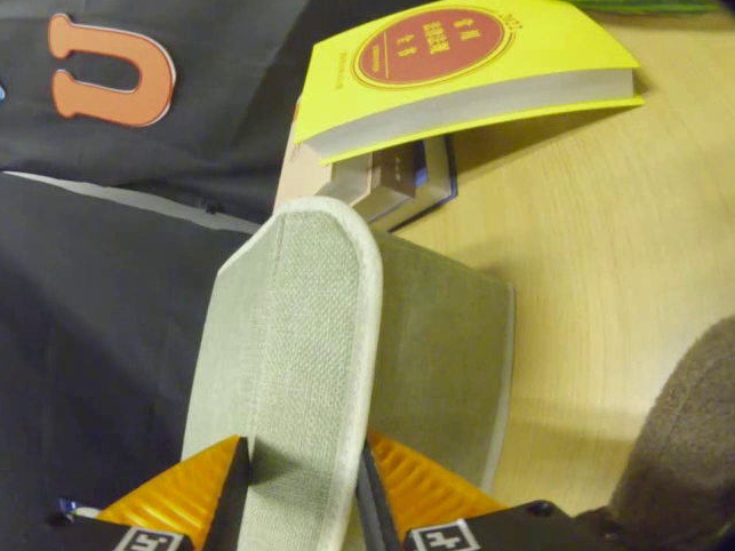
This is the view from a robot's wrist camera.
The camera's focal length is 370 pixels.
* **the black cloth wall at (33, 325) distance to camera:** 73 cm
* **which farther the green-grey slipper at (290, 404) vs the yellow book at (468, 72):** the yellow book
* **the point at (296, 65) camera range:** 51 cm
* **the point at (314, 52)/the point at (185, 229) farther from lens:** the point at (185, 229)
* **3D distance between the yellow book at (468, 72) and the point at (314, 52):** 21 cm
